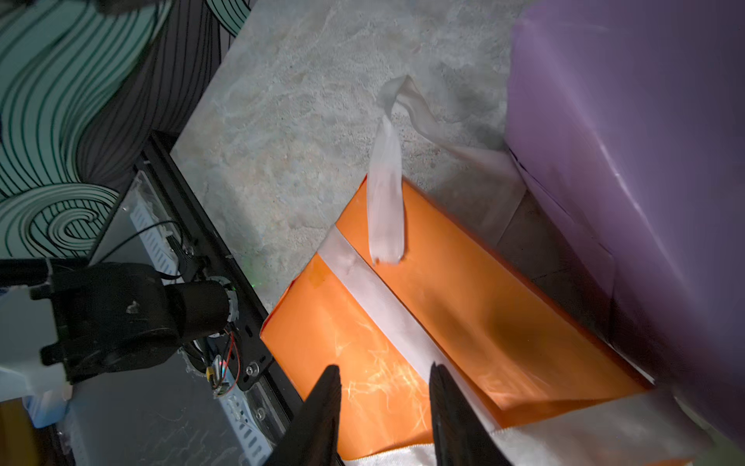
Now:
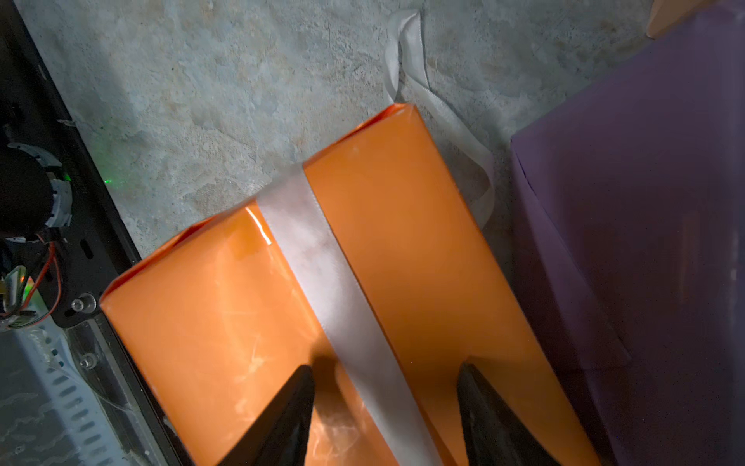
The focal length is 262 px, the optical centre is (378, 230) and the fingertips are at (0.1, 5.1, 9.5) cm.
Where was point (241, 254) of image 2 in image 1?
[316, 284]
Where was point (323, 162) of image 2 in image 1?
[343, 216]
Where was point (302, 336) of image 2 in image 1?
[359, 325]
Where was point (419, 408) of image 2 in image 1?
[449, 360]
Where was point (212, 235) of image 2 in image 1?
[301, 279]
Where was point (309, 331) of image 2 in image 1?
[362, 320]
